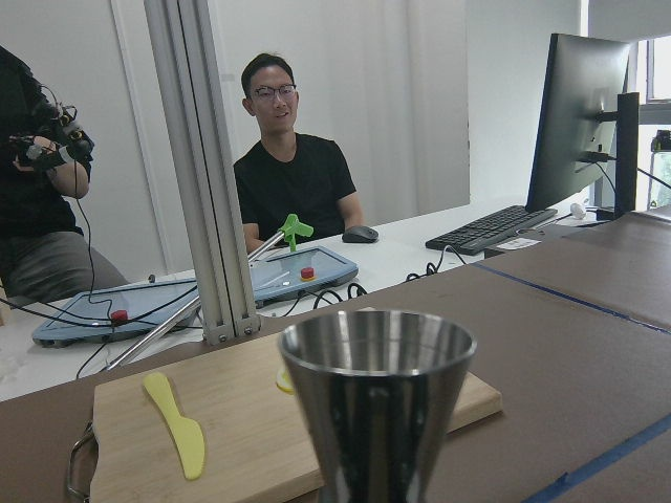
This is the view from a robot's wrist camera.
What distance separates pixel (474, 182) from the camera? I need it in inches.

94.2 inches.

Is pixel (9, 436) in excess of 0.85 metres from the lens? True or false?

False.

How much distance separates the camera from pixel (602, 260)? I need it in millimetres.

749 millimetres.

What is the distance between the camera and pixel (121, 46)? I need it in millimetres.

2167 millimetres.

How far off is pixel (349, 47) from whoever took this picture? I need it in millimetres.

2684 millimetres.

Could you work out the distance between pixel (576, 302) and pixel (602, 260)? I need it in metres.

0.175 metres.

